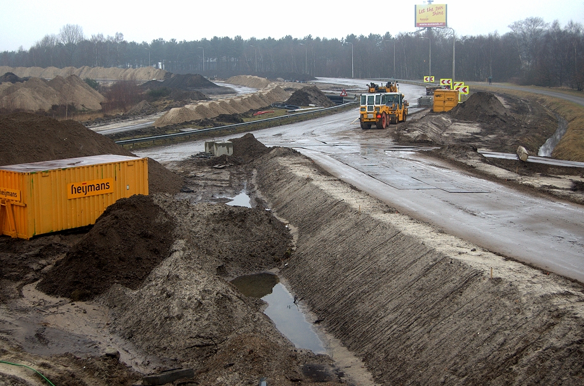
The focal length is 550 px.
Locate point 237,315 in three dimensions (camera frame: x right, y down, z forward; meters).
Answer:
(-1.15, 2.57, 11.53)

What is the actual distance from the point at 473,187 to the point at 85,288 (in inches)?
558

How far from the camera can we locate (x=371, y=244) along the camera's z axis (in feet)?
47.2

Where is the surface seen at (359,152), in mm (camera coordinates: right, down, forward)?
(3719, -2240, 30375)

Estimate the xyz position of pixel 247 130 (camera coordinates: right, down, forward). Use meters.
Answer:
(-3.50, -4.91, 42.91)

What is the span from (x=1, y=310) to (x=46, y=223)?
14.2 feet

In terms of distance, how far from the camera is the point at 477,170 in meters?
23.9

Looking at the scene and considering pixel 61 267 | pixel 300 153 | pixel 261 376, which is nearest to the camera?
pixel 261 376

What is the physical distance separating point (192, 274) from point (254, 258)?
3.58 metres

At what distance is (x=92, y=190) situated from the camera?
55.0ft

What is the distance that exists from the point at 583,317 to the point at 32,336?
32.4ft

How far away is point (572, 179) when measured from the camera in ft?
73.4

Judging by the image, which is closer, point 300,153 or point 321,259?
point 321,259

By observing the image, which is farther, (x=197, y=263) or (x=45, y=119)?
(x=45, y=119)

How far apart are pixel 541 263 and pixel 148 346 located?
8.46m

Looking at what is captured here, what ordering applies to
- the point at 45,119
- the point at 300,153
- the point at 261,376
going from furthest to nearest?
the point at 300,153 → the point at 45,119 → the point at 261,376

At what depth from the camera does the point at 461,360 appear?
9.15 meters

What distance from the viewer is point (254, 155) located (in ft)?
99.6

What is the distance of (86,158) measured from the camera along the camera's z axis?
1824cm

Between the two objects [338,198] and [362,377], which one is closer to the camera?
[362,377]

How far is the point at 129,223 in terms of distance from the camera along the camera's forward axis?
1486cm

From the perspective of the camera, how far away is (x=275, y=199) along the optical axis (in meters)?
22.0

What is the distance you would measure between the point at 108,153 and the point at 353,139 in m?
17.3
